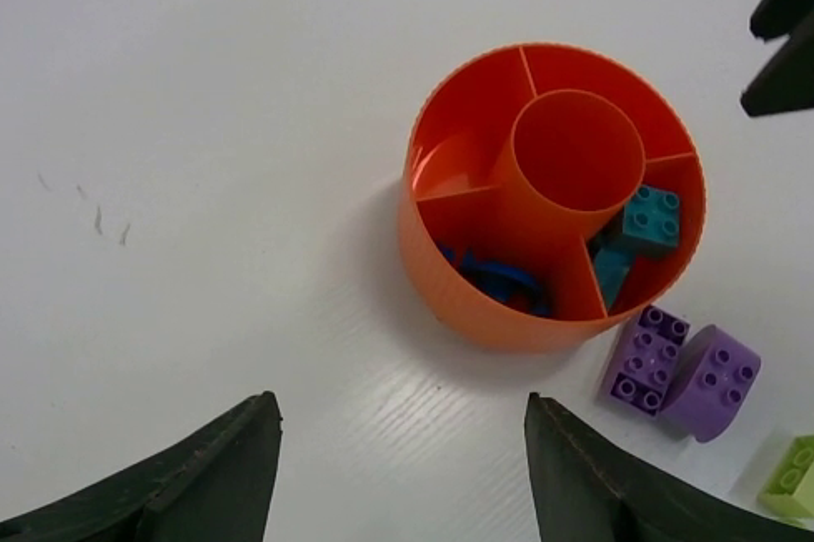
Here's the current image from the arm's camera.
Scanning the image like a line of Arabic text, which would you come to first, the blue brick @ column 646, row 226 or the yellow-green brick @ column 806, row 481?
A. the yellow-green brick B. the blue brick
Answer: A
When the blue brick @ column 646, row 226 is dragged toward the photo's centre, which side of it trails, right or left?
A. right B. left
Answer: A
